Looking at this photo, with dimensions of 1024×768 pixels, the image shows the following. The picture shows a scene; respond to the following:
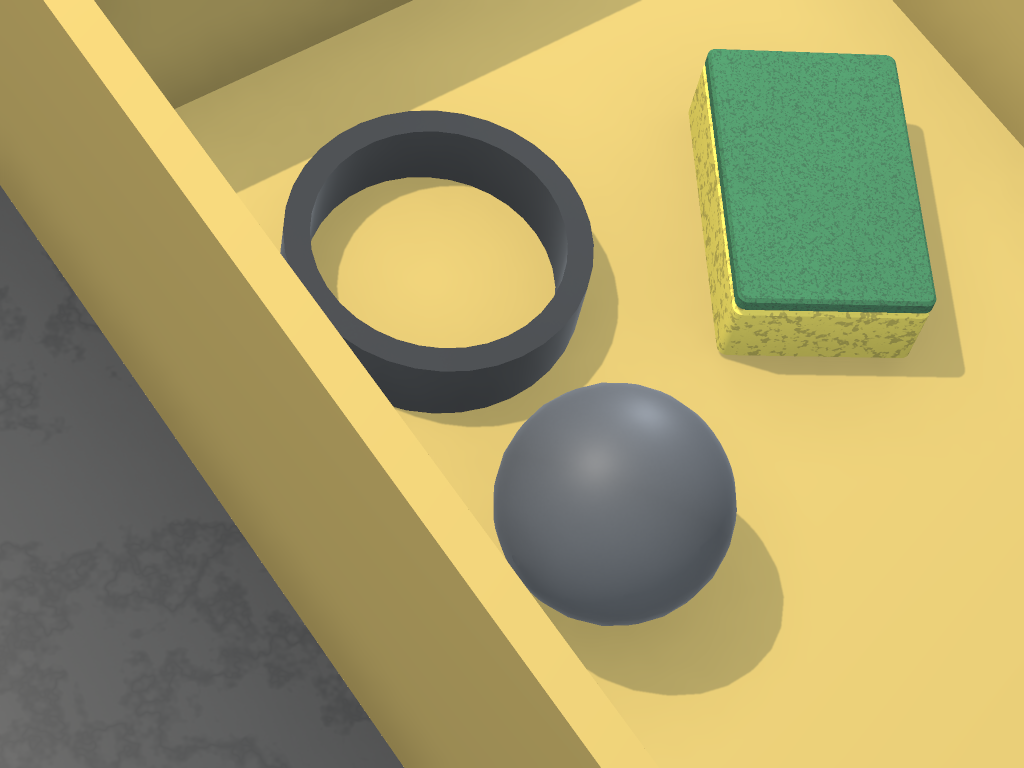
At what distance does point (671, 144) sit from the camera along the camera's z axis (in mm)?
821

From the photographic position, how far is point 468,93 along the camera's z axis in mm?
820

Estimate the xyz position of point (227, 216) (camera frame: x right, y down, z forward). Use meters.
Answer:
(-0.070, -0.041, 0.644)

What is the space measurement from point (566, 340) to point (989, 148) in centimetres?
16.6

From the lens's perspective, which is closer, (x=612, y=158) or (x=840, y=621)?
(x=840, y=621)

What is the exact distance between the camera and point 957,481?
773 millimetres

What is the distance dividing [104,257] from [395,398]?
0.307 feet

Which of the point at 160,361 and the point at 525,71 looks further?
the point at 525,71

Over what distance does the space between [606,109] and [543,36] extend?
0.03 metres

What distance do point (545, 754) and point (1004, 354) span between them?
25.6 cm

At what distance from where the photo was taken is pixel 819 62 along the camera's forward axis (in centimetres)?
80.4

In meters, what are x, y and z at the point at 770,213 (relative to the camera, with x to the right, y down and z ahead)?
(0.077, -0.051, 0.773)

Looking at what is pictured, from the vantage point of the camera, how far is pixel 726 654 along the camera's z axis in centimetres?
73.3

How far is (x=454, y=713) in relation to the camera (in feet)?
2.13

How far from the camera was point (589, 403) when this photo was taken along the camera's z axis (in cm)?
69.8

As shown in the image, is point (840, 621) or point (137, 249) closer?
point (137, 249)

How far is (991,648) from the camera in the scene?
74.6cm

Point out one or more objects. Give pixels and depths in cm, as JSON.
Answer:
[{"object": "sponge", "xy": [809, 205], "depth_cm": 77.6}]
